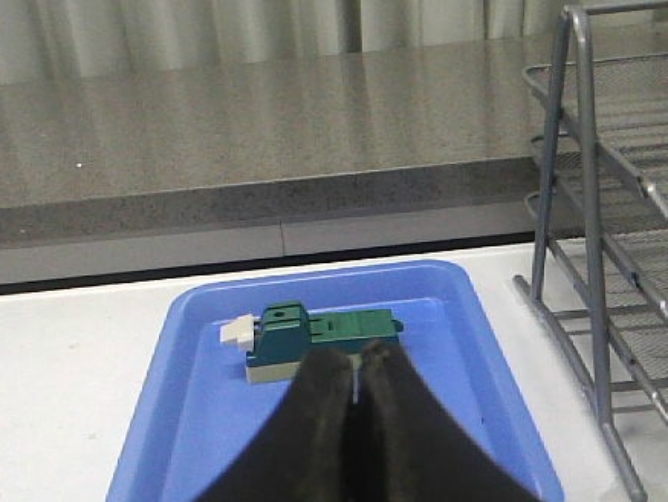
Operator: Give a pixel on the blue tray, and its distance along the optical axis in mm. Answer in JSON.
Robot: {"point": [503, 394], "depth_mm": 497}
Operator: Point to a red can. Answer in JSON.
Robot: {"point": null}
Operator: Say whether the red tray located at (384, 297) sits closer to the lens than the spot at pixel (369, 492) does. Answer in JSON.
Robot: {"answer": null}
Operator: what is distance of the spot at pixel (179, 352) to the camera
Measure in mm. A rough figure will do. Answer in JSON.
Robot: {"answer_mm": 606}
